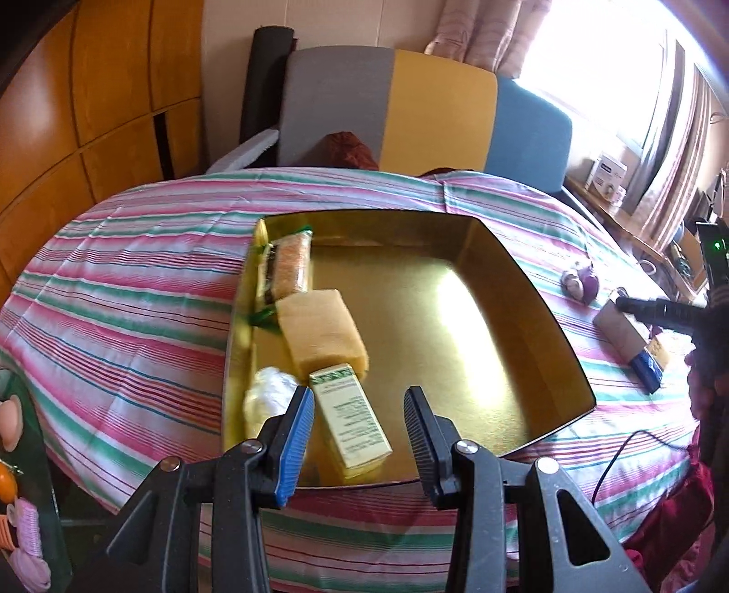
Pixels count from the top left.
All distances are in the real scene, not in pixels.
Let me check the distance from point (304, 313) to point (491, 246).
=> 23.6 centimeters
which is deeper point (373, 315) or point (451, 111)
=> Point (451, 111)
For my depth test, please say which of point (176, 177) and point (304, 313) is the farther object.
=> Point (176, 177)
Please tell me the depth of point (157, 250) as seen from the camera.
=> 32.2 centimeters
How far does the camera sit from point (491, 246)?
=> 30.5 centimeters
